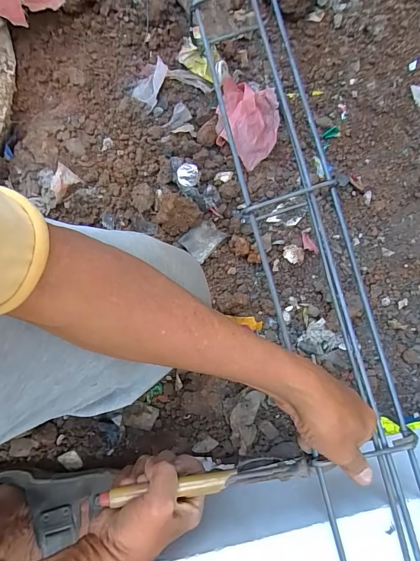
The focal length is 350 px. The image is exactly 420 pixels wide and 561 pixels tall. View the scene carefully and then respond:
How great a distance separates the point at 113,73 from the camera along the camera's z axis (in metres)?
0.653

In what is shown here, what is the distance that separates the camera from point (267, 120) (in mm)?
657

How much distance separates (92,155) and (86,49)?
0.220 m

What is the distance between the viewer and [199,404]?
541 millimetres

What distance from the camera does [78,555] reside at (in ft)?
1.056

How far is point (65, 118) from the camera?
616 mm

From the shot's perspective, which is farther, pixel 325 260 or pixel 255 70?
pixel 255 70

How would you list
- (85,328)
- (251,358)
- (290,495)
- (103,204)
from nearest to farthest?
(85,328) < (251,358) < (290,495) < (103,204)

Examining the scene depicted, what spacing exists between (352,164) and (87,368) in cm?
60.6

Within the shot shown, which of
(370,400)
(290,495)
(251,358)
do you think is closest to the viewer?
(251,358)

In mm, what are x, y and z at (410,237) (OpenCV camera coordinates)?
(375, -81, 650)

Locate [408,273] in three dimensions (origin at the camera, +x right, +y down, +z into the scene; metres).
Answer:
(0.365, -0.013, 0.638)

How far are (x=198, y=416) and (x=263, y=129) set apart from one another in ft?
1.722

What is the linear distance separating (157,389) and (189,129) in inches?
18.78

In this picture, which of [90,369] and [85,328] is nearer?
[85,328]

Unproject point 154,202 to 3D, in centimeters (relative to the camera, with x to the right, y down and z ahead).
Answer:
(-9.7, -13.5, 60.6)

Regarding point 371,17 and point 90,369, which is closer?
point 90,369

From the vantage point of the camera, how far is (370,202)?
65.8cm

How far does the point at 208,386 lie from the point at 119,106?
0.520 m

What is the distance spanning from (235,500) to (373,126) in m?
0.697

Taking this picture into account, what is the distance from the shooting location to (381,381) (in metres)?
0.598

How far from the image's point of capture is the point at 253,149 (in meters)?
0.642

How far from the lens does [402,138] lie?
0.681 m
